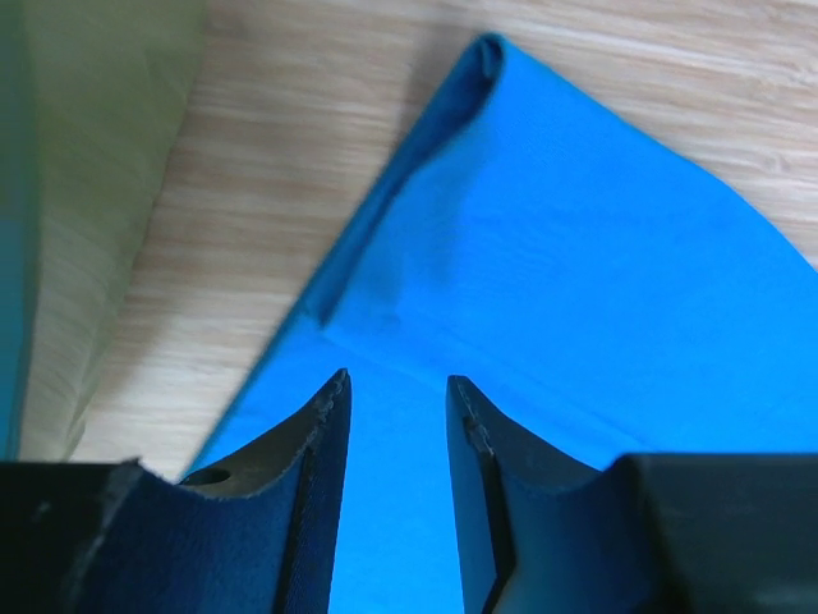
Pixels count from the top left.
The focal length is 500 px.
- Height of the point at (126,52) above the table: 0.0 centimetres
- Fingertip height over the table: 4.0 centimetres
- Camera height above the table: 16.6 centimetres
